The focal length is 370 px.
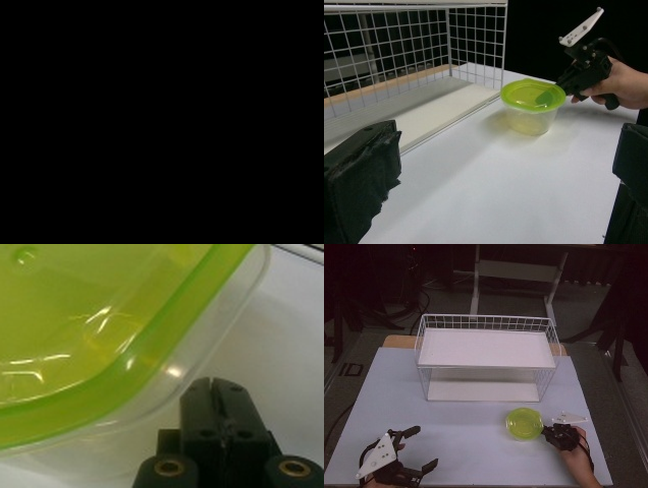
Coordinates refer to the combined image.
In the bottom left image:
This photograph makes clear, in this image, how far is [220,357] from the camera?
13.7 cm

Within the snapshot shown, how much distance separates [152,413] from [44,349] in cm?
5.5

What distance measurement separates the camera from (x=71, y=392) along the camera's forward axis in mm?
116

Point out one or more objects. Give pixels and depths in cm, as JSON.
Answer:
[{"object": "container", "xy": [37, 335], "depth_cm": 15.0}]

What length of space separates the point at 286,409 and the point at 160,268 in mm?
84

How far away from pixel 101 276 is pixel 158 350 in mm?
62

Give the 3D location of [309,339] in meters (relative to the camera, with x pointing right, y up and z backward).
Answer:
(0.058, 0.010, -0.143)

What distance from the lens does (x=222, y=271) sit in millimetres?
150

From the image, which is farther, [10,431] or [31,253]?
[31,253]

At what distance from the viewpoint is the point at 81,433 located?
11.3cm

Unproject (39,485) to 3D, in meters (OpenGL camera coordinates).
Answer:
(-0.041, -0.040, -0.122)

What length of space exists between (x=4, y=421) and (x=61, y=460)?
2.1 cm

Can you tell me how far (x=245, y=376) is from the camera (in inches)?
5.40

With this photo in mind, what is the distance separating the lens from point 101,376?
4.63 inches

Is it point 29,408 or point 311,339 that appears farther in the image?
point 311,339

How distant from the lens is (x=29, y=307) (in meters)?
0.165

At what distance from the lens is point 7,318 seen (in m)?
0.161

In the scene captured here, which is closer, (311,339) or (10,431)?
(10,431)
